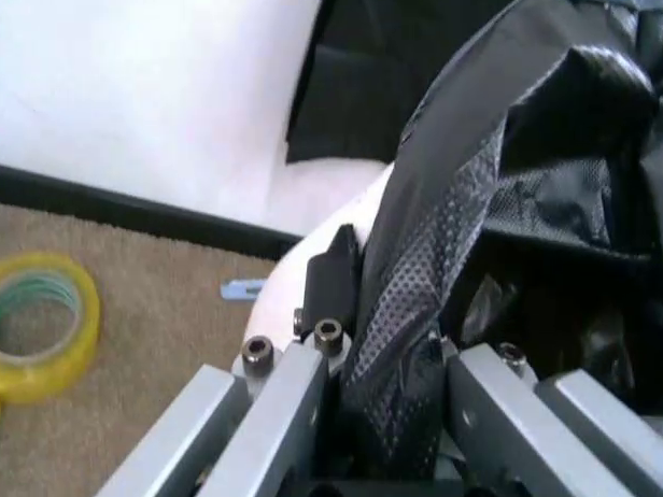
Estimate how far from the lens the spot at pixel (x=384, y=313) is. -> 8.0 centimeters
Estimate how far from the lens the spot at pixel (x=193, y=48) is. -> 35.5 centimeters
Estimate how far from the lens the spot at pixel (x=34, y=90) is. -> 35.3 centimeters
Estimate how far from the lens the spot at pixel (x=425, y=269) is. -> 7.8 centimeters
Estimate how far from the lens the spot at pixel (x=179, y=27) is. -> 34.0 centimeters
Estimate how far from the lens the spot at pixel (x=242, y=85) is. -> 39.2 centimeters
